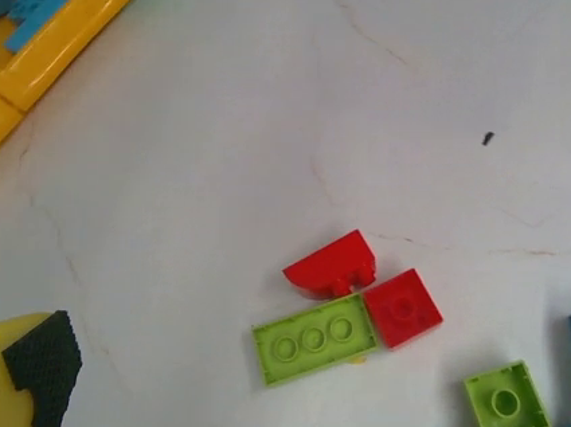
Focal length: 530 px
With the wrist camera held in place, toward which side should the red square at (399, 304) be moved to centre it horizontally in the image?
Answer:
Left.
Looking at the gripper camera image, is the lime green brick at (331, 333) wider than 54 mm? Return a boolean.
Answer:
False
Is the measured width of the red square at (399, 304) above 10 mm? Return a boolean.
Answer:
True
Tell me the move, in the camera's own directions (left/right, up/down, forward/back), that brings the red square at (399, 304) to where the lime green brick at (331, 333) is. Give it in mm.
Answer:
Left by 36 mm, down by 17 mm and forward by 4 mm.
